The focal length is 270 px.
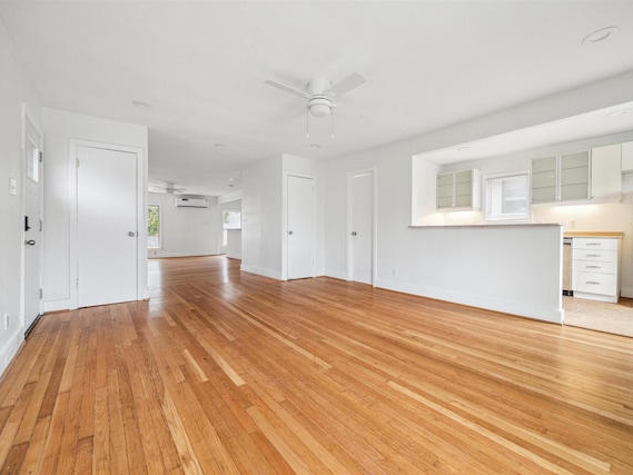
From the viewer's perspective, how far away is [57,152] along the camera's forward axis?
3.61m

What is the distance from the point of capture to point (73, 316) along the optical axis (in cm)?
339

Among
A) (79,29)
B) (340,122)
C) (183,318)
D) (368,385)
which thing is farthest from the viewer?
(340,122)

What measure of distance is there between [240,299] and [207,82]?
281cm

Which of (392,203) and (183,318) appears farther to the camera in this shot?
(392,203)

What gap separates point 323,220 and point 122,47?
4.39 metres

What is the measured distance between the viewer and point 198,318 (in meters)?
3.23

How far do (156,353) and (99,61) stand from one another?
265 centimetres

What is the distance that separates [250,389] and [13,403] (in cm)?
138

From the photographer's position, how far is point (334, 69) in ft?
8.37

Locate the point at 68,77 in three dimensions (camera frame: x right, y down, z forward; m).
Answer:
(-2.47, -1.60, 2.83)

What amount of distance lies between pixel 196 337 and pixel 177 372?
0.66 meters

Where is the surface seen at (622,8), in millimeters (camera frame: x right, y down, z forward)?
(2126, -1589, 1776)

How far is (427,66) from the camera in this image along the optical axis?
248 cm

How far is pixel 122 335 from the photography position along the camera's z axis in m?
2.74

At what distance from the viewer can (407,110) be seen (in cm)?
341

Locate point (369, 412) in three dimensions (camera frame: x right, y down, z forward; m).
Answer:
(0.31, 0.99, 1.52)

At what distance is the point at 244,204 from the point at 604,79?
20.8 feet

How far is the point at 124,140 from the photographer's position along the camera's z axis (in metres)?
3.99

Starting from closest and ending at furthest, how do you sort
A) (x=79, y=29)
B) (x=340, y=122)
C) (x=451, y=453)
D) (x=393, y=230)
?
(x=451, y=453)
(x=79, y=29)
(x=340, y=122)
(x=393, y=230)

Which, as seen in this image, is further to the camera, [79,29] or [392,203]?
[392,203]

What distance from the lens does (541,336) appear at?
2.56 m

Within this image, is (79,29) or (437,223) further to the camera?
(437,223)
